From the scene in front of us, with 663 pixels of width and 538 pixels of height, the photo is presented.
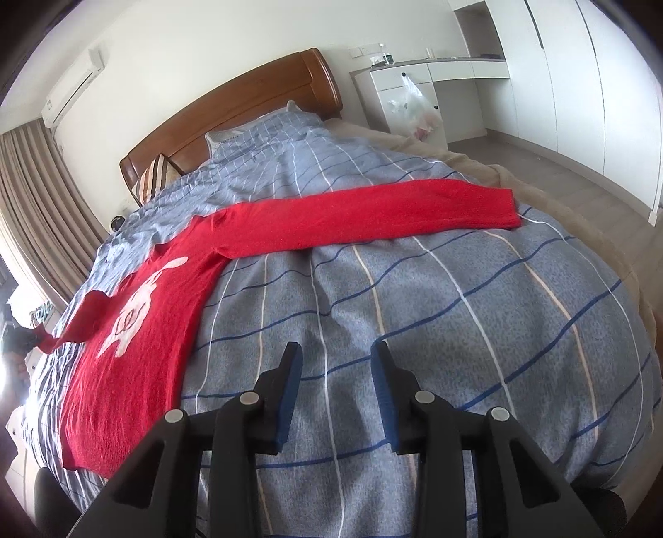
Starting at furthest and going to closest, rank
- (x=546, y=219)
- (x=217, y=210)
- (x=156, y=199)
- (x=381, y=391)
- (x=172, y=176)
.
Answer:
(x=172, y=176) → (x=156, y=199) → (x=217, y=210) → (x=546, y=219) → (x=381, y=391)

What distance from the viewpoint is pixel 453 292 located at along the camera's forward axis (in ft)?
0.445

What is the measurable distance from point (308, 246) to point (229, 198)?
39.5 cm

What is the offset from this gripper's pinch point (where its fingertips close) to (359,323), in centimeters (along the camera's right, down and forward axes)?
(1.4, -1.2, 3.0)

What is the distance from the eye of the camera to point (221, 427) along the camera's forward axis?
0.061m

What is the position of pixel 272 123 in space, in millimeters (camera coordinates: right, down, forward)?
(-375, -962, 1279)

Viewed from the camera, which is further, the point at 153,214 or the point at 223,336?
the point at 153,214

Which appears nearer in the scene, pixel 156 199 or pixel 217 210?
pixel 217 210

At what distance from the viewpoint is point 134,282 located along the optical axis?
0.421 m

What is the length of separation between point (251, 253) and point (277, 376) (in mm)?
212

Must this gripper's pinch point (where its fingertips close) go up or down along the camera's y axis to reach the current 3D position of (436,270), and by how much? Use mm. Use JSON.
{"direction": "up", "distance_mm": 45}

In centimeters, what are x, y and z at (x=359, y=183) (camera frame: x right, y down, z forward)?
(3.1, -12.5, 30.0)

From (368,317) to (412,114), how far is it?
1.623 meters

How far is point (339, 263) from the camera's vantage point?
0.214 m

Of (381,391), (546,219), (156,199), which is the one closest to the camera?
(381,391)

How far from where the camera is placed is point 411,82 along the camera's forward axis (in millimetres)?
1152

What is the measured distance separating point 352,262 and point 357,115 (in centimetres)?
197.1

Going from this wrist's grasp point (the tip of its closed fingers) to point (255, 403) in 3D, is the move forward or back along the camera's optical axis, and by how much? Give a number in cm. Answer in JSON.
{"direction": "back", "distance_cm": 5.6}

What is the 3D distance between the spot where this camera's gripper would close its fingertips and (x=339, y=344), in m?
0.030

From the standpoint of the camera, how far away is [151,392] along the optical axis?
0.168 m

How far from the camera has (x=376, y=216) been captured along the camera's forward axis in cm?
22.9

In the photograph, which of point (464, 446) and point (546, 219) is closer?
point (464, 446)

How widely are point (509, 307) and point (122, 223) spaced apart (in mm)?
2599

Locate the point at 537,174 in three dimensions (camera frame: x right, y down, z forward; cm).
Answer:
(134.6, -72.9, 117.1)

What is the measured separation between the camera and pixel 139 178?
1.496m

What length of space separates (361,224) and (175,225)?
0.594 m

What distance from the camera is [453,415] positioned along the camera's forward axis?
0.214 ft
